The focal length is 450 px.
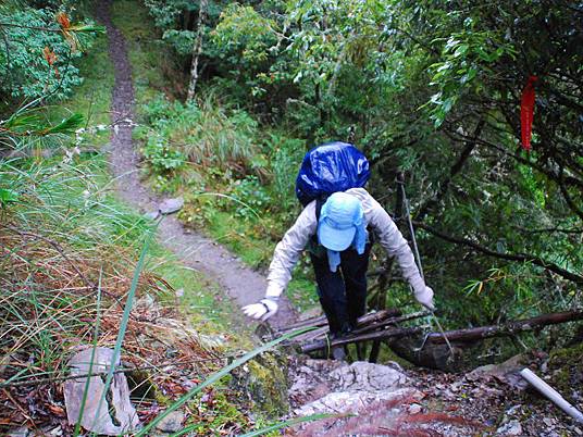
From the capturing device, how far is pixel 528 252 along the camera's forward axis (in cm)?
349

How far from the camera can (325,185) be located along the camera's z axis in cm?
281

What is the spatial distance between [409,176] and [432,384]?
1740 millimetres

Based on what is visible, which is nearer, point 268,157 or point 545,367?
point 545,367

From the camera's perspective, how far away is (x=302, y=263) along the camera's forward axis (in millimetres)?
6299

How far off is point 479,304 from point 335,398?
2.28 meters

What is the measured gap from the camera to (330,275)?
338 centimetres

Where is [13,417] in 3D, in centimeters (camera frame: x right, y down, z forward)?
(-86, 62, 142)

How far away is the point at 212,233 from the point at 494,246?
4313 mm

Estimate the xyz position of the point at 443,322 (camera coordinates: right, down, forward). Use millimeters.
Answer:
(1371, 938, 4021)

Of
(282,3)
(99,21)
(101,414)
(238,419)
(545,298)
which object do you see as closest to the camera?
(101,414)

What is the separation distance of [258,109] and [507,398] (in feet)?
27.1

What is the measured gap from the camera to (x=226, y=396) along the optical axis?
6.41 feet

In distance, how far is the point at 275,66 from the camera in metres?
7.07

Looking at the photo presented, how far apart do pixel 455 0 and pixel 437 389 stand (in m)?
2.08

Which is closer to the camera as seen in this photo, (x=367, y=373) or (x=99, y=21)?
(x=367, y=373)

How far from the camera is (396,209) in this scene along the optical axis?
3.91 meters

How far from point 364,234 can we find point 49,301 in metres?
1.80

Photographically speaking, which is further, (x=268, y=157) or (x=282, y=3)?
(x=268, y=157)

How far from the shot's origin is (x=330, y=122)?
19.1 ft

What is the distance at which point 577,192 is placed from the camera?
312 centimetres

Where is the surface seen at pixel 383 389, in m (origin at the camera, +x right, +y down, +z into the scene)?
(0.54, 1.00, 2.61)

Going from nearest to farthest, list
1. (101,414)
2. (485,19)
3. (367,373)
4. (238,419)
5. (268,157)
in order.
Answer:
(101,414) → (238,419) → (485,19) → (367,373) → (268,157)
